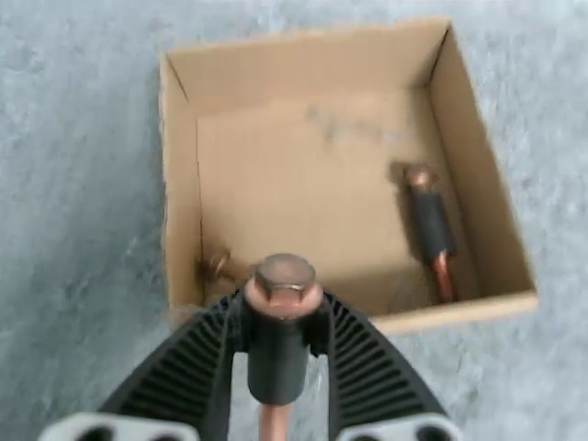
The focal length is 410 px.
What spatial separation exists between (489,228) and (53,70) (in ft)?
0.99

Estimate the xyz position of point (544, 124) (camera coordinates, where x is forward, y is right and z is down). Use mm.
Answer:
(267, 155, -62)

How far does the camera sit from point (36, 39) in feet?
0.99

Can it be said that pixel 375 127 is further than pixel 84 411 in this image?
Yes

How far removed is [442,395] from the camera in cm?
21.4

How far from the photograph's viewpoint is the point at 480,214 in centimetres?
22.2

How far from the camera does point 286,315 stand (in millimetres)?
107

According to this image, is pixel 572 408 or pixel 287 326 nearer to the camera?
pixel 287 326

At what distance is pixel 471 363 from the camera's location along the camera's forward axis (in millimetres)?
219

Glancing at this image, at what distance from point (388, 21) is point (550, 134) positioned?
0.442 feet

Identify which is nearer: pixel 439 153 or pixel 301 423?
pixel 301 423

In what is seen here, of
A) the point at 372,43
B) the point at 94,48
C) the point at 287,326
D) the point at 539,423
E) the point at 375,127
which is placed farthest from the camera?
the point at 94,48

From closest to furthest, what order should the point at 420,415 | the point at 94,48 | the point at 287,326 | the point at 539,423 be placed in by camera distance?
the point at 420,415 → the point at 287,326 → the point at 539,423 → the point at 94,48

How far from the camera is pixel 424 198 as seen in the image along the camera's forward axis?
23.7cm

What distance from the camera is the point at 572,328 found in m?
0.22

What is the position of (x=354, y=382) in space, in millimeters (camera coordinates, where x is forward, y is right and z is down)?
(88, 11, 34)

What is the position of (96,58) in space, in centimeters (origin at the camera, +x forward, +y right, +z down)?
(29.4, -14.6, -11.5)

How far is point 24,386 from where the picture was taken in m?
0.22

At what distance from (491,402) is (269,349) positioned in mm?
155

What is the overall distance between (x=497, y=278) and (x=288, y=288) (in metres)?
0.14

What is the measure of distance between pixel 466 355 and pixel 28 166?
0.936 ft

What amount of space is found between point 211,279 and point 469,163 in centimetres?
15.5

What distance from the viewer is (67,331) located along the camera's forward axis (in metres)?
0.23
